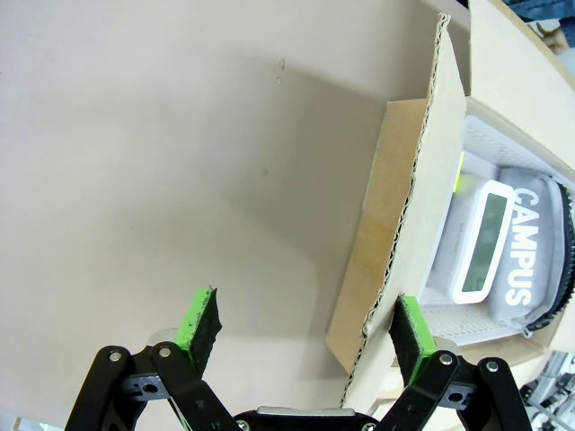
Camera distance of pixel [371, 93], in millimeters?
Looks like 282 mm.

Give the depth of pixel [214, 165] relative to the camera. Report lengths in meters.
Estimated at 0.256 m.

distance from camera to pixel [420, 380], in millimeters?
Roughly 88 mm from the viewpoint.

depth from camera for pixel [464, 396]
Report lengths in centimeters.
Around 9.2 cm.

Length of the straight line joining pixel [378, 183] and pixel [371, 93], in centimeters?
Estimated: 8.5 cm.

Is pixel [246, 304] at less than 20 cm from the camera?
No

